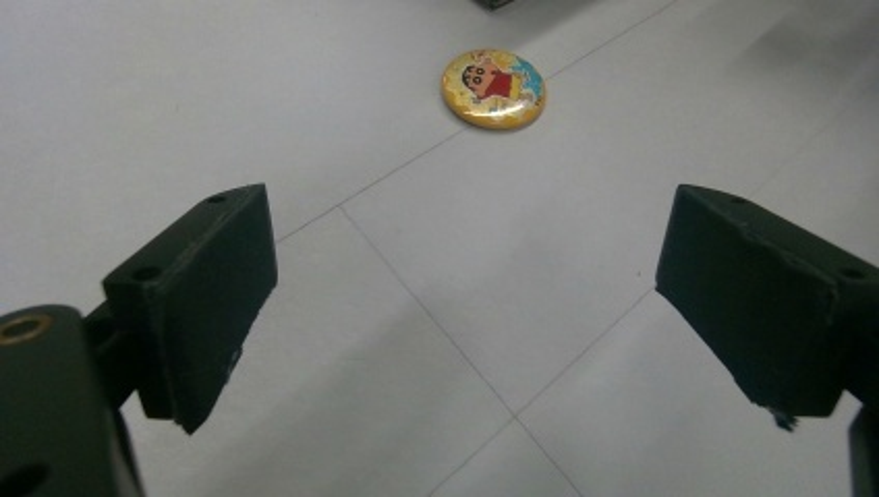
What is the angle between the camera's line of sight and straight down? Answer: ~28°
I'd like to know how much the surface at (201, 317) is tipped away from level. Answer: ~85°
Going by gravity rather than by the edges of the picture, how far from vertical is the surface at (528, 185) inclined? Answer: ~90°
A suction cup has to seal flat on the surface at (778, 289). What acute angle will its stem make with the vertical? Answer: ~83°
